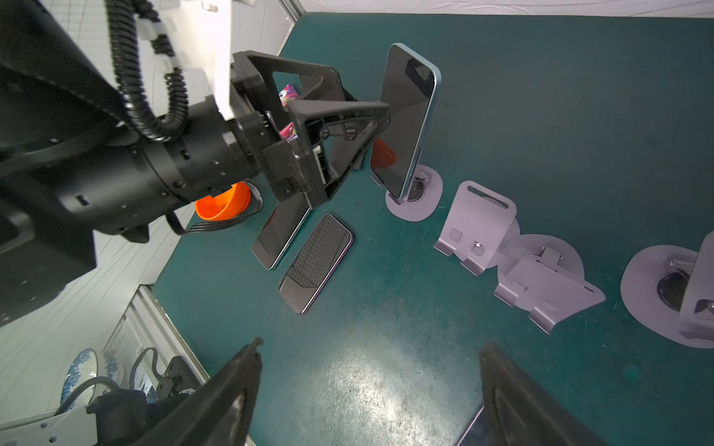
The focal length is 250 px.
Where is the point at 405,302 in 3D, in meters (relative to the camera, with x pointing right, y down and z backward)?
(0.048, 0.110, -0.338)

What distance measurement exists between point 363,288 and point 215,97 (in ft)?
0.934

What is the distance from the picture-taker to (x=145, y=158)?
15.5 centimetres

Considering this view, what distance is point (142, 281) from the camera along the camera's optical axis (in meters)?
0.587

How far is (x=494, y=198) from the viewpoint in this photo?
24.3cm

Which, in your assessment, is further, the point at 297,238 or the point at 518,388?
the point at 297,238

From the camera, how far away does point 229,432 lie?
0.078 meters

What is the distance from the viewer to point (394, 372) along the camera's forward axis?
1.049ft

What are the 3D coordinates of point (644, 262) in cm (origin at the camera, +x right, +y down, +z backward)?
(27.7, 4.5, -25.3)

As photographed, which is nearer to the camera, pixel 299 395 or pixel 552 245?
pixel 552 245

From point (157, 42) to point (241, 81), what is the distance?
4.8 centimetres

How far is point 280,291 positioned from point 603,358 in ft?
1.373

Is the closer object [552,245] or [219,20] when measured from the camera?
[219,20]

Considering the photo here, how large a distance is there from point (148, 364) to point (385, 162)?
1.950ft

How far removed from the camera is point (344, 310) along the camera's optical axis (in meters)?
0.370

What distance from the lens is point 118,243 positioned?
52.5cm

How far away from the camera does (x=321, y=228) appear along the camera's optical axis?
1.381 ft

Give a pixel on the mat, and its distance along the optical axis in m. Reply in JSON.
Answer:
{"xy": [371, 346], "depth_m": 0.340}
